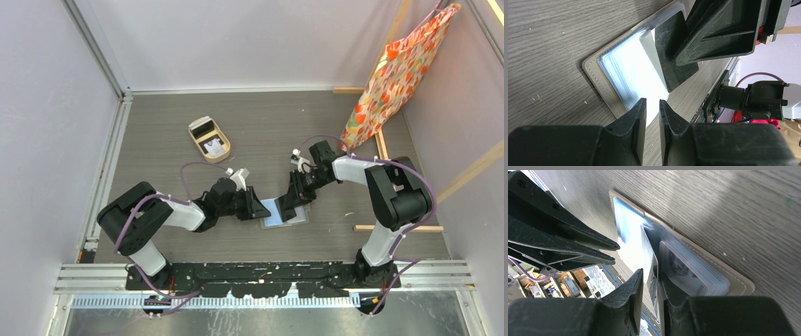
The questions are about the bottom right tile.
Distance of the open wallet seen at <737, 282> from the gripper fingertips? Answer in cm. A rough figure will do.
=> about 8 cm
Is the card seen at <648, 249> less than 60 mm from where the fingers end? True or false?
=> true
